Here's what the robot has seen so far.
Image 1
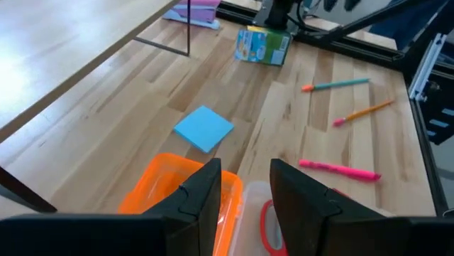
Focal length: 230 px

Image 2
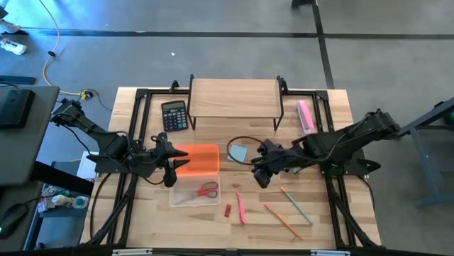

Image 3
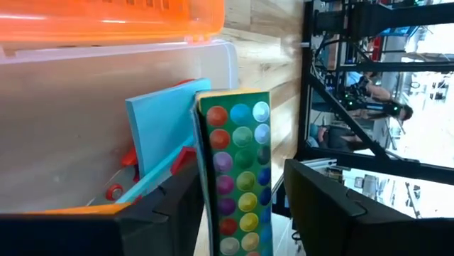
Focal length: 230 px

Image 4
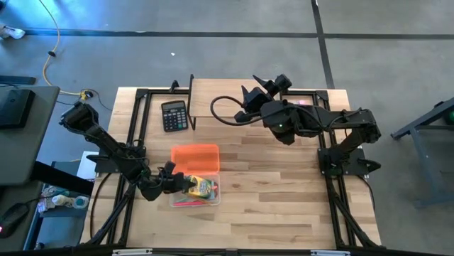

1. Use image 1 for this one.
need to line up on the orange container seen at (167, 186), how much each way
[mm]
Move the gripper 101 millimeters left and 137 millimeters down.
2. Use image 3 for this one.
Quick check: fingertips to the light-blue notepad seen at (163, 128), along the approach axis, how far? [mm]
Around 52 millimeters forward.
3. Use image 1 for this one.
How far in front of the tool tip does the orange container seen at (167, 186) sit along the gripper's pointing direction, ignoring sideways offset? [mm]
Looks like 191 millimeters.
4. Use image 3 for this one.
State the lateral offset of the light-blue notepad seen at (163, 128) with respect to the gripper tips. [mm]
I'd say 55 millimeters left.
